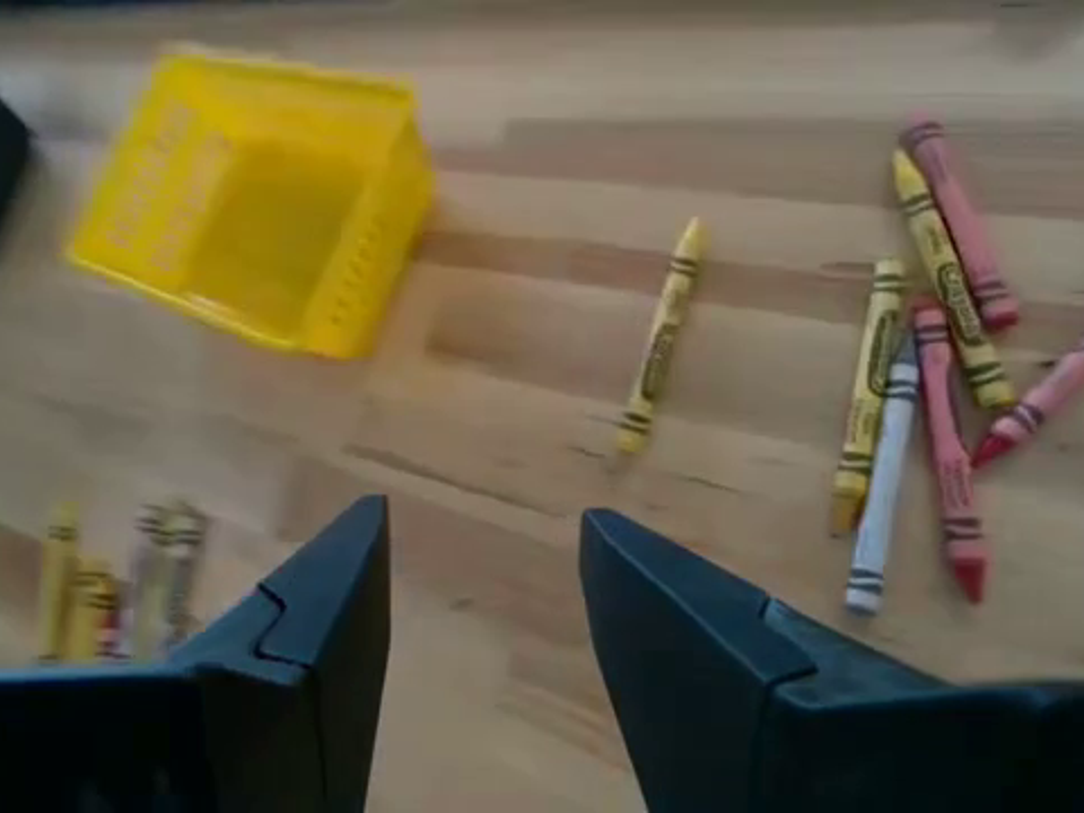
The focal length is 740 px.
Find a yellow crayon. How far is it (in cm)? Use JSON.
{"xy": [988, 380], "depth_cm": 22.0}
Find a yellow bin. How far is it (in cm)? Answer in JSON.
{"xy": [265, 190], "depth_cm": 36.7}
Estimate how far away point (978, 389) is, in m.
0.22
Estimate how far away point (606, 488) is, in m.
0.27
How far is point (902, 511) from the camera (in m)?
0.23
